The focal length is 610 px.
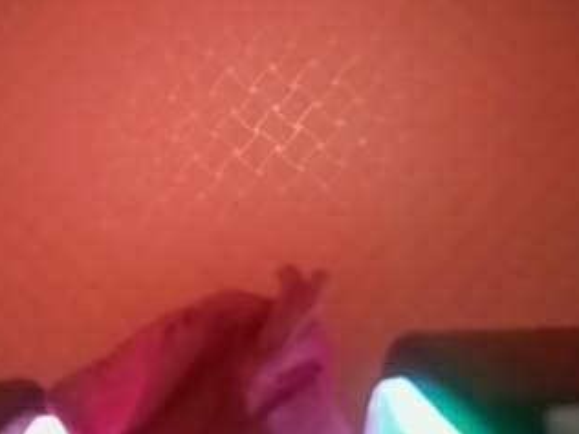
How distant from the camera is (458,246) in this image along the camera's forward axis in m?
0.176

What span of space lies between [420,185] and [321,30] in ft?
0.172

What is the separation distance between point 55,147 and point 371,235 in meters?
0.096

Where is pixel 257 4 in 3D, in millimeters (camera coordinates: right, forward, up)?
(-9, 172, 61)

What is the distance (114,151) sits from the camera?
17.4 centimetres

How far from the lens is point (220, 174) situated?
174 millimetres

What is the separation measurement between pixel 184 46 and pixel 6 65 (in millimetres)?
54

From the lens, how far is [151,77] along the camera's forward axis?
0.173 meters

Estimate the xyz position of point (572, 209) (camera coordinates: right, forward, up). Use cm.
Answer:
(7.9, 17.5, 0.2)

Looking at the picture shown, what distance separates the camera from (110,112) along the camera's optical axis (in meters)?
0.173

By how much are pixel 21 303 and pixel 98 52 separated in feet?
0.259

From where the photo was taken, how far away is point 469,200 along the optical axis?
175 mm

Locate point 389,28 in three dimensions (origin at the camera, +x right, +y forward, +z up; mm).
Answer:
(28, 173, 53)

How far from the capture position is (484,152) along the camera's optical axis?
175 mm

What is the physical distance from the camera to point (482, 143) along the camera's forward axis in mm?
175

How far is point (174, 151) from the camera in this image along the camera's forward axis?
0.174 m

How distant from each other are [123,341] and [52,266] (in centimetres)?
3.1

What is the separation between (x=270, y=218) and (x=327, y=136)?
0.094ft
